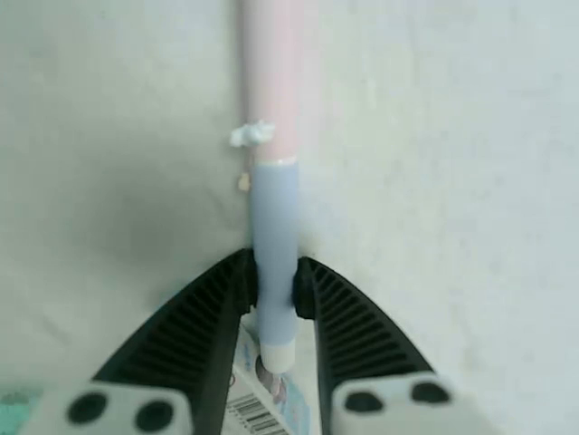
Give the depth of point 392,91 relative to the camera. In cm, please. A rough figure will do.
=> 12
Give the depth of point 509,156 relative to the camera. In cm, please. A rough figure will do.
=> 14
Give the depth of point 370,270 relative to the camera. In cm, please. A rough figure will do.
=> 15
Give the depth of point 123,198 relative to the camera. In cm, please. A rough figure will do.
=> 13
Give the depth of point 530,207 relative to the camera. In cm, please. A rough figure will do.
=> 14
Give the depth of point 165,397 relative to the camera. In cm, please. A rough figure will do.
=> 8
